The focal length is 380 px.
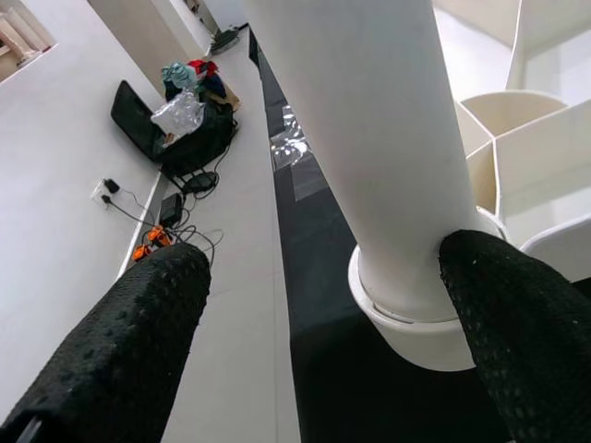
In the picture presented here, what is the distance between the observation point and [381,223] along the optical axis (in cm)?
8.5

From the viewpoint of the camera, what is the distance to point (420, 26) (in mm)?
61

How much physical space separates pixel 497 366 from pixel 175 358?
0.064m

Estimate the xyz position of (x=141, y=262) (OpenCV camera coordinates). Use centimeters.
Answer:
(-3.5, 0.9, 8.4)

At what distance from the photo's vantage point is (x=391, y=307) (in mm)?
104

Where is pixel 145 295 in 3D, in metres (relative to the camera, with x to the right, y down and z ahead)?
(-0.029, 0.014, 0.071)

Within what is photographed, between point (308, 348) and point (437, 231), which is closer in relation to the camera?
point (437, 231)

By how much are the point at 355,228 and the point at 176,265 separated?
43mm

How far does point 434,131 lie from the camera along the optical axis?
7.1 centimetres

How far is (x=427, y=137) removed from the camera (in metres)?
0.071

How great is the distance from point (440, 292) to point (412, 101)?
0.159ft

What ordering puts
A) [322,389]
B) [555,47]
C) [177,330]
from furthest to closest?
[555,47]
[322,389]
[177,330]

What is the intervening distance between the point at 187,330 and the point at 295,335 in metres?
0.079

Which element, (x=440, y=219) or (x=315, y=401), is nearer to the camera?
(x=440, y=219)

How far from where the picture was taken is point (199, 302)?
9.2 centimetres

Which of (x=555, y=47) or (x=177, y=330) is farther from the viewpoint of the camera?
(x=555, y=47)

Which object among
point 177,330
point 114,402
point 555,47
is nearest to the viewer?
point 114,402

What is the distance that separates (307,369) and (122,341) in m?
0.102

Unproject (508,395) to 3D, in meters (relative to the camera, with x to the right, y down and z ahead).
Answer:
(0.039, 0.033, 0.071)

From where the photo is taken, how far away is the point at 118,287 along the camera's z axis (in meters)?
0.074

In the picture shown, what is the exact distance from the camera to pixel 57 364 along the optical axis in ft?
0.189

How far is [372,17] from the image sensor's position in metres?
0.057

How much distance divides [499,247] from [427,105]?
0.036 metres
